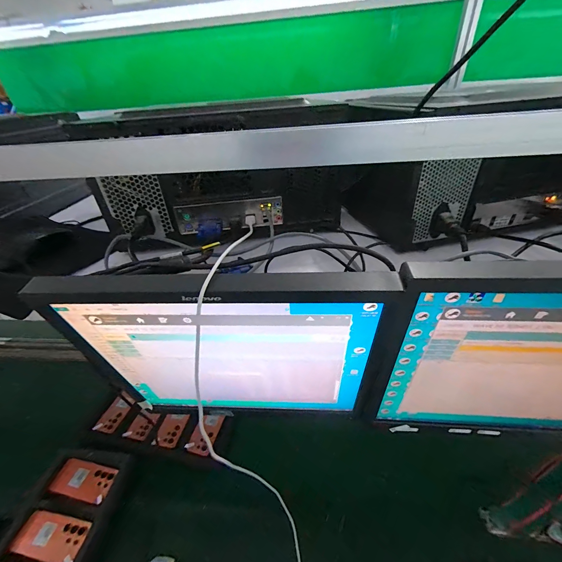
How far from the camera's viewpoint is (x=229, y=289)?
258 mm

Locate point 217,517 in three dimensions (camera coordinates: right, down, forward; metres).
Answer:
(-0.153, 0.571, 0.663)

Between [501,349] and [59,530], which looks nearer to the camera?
[501,349]

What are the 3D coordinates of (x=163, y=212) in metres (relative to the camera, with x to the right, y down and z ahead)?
(-0.175, -0.101, 0.409)

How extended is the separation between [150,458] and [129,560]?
0.215 metres

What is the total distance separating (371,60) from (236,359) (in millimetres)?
2009

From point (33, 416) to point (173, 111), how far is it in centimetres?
137.5

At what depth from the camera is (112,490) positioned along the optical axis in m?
0.717

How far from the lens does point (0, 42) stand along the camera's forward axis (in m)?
1.020

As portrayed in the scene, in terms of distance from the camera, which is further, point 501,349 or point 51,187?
point 51,187

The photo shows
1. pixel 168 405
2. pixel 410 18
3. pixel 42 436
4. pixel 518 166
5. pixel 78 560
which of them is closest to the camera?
pixel 518 166

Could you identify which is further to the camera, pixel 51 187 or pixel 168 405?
pixel 51 187

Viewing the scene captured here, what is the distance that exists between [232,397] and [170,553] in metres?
0.485

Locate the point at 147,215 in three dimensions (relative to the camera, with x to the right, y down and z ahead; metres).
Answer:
(-0.199, -0.097, 0.408)

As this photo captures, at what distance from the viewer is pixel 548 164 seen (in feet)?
1.122

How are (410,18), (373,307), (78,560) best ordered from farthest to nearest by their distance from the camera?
(410,18) → (78,560) → (373,307)

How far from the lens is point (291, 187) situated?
0.401m

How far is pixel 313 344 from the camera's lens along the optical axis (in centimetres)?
31.5

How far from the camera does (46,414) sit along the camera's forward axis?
3.755 feet

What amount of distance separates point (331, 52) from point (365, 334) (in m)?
2.182

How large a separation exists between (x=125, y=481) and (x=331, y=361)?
0.757 m

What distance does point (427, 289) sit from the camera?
0.816 ft

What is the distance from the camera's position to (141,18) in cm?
137.0
